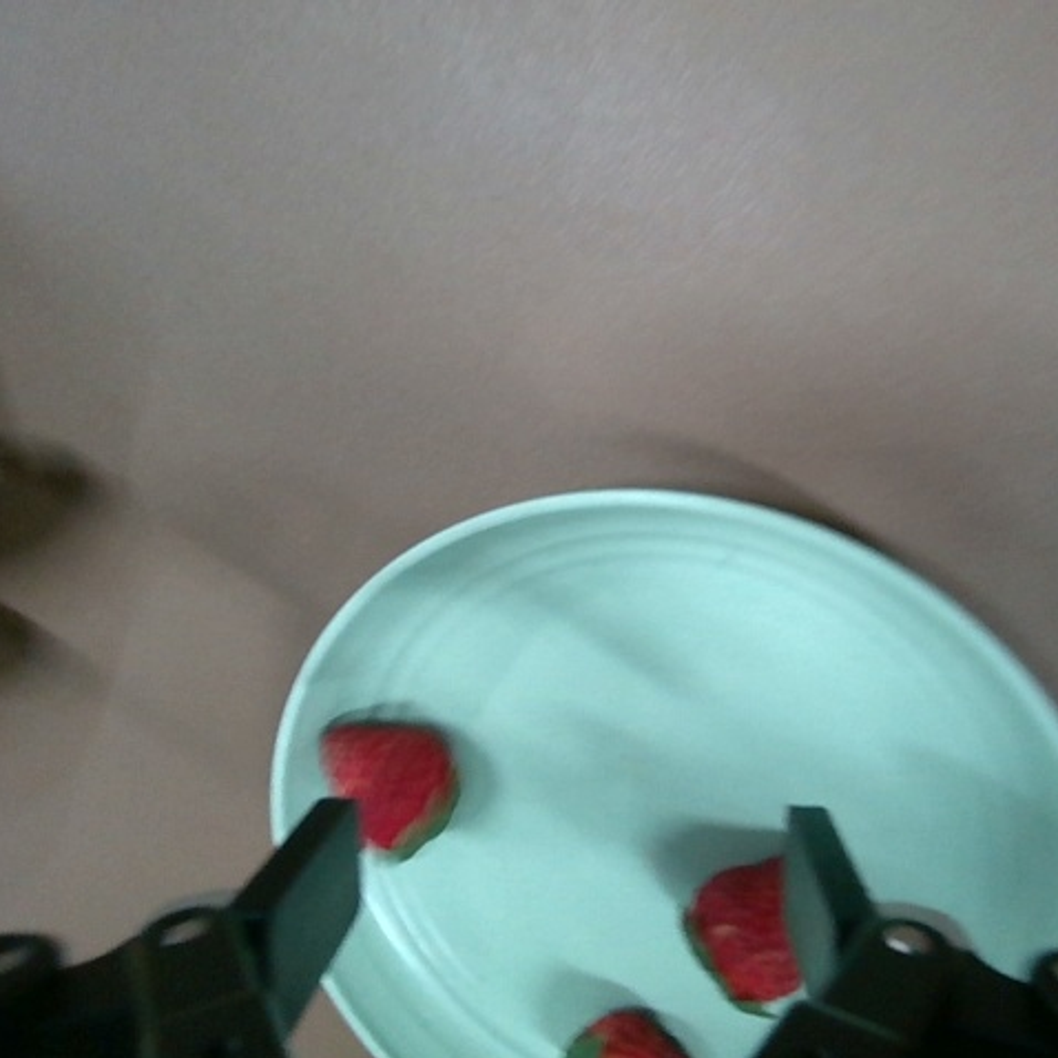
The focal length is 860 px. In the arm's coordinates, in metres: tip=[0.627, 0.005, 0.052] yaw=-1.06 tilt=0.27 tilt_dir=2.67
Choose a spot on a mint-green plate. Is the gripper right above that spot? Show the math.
Mint-green plate: pixel (656, 669)
Spot straight below the gripper: (634, 737)
Error right in the picture ~ 0.005 m
Error up in the picture ~ 0.019 m
Picture right, in the arm's axes = (cos(yaw), sin(yaw)) = (cos(-1.06), sin(-1.06)) = (0.489, -0.872)
Picture up, in the arm's axes = (-sin(yaw), cos(yaw)) = (0.872, 0.489)
Move = error right * picture right + error up * picture up = 0.005 * (0.489, -0.872) + 0.019 * (0.872, 0.489) = (0.019, 0.005) m
Target = tip + move = (0.627, 0.005) + (0.019, 0.005) = (0.646, 0.010) m
Distance to move = sqrt(0.019**2 + 0.005**2) = 0.01965 m
Lined up (within 0.02 m)? 0.01965 < 0.02, so yes
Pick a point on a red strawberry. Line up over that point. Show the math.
Red strawberry: pixel (395, 769)
Spot straight below the gripper: (634, 737)
Error right in the picture ~ -0.056 m
Error up in the picture ~ -0.004 m
Picture right, in the arm's axes = (cos(yaw), sin(yaw)) = (cos(-1.06), sin(-1.06)) = (0.489, -0.872)
Picture up, in the arm's axes = (-sin(yaw), cos(yaw)) = (0.872, 0.489)
Move = error right * picture right + error up * picture up = -0.056 * (0.489, -0.872) + (-0.004) * (0.872, 0.489) = (-0.031, 0.047) m
Target = tip + move = (0.627, 0.005) + (-0.031, 0.047) = (0.596, 0.052) m
Distance to move = sqrt((-0.031)**2 + 0.047**2) = 0.056 m
Already lined up (within 0.02 m)? 0.056 >= 0.02, so no
